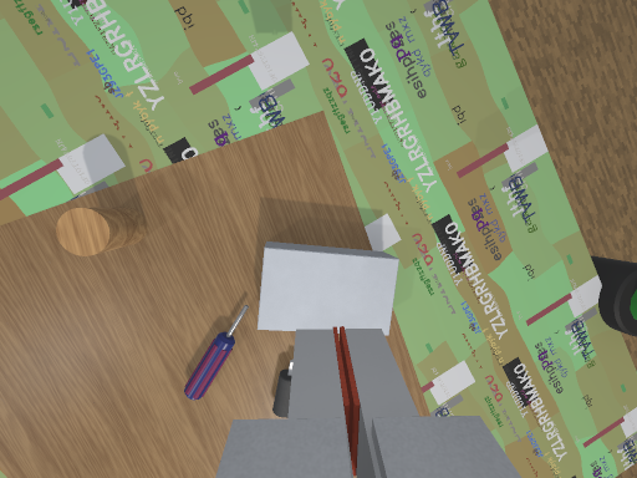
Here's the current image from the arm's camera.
I'd like the distance from the camera to the cylinder at (100, 229). Round it. 22 centimeters.
In this picture, how far from the camera is the screwdriver at (212, 361)? Round it. Approximately 29 centimeters.
What's the depth of the surface at (18, 113) in this frame? Round it. Looks like 26 centimeters.
How far is the box at (326, 288) from where the picture was taken? Round it. I'd say 27 centimeters.
